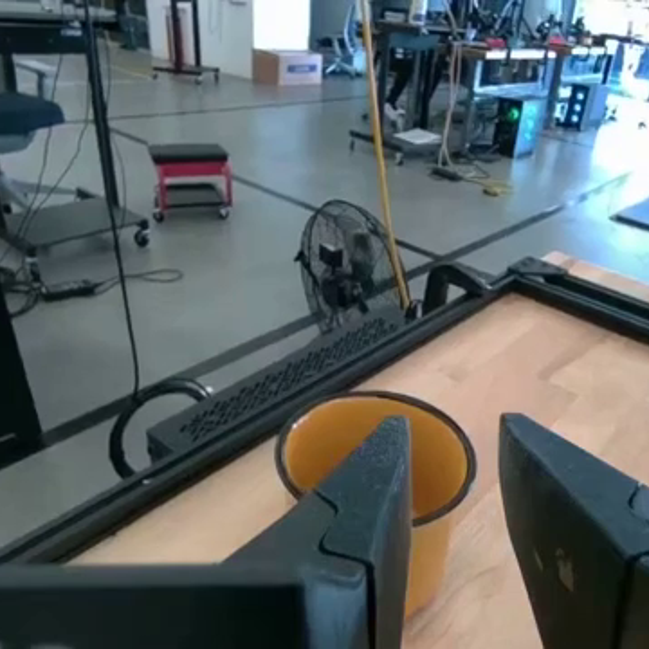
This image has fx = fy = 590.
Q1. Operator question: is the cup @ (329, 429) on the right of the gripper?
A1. No

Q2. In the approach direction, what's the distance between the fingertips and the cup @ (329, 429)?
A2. 224 mm

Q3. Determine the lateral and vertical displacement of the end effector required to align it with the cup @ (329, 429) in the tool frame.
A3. Left 53 mm; down 127 mm

